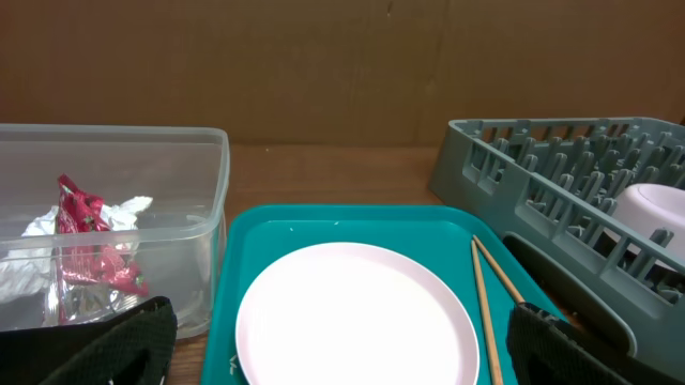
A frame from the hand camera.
> You're looking through the wrist camera. How would you move to aim straight at the plate at pixel (353, 319) (cm)? Roughly is fine. Reply in plain English.
For the TCP to aim directly at the plate at pixel (353, 319), the required in-plane correction is 1 cm right and 15 cm down.
> How far is the teal tray at pixel (426, 231) laterally from where the fingertips are (cm)? Roughly is fine. Reply in plain English.
I need to move sideways to line up with the teal tray at pixel (426, 231), and the move is 10 cm right.
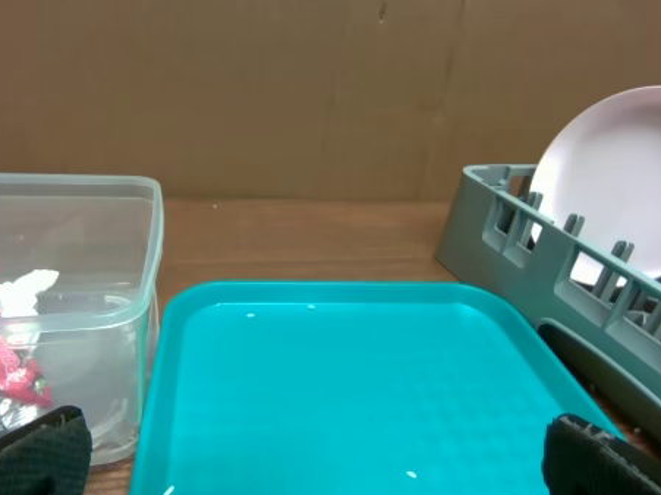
> How far is the teal tray at pixel (358, 400) laterally from where the fingertips are (cm)? Roughly is fine. Reply in plain English.
I need to move sideways to line up with the teal tray at pixel (358, 400), and the move is 3 cm right.
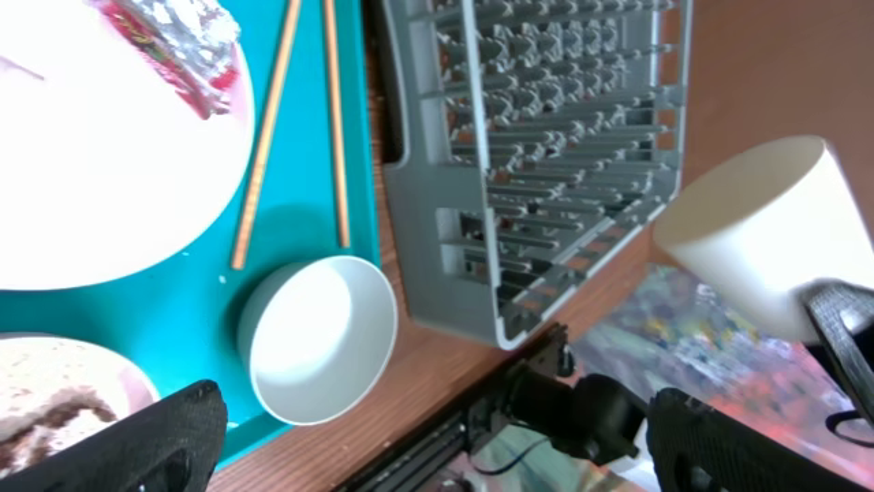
> How far is the teal tray at pixel (159, 315) laterally from where the fingertips are (cm)? Roughly is fine. Reply in plain English.
I need to move sideways to line up with the teal tray at pixel (159, 315), and the move is 17 cm left.
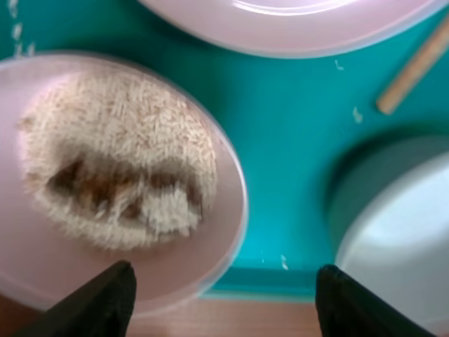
> How far is the teal tray at pixel (281, 102) laterally from where the fingertips are (cm)? Roughly is fine. Reply in plain English.
I need to move sideways to line up with the teal tray at pixel (281, 102), and the move is 3 cm right.
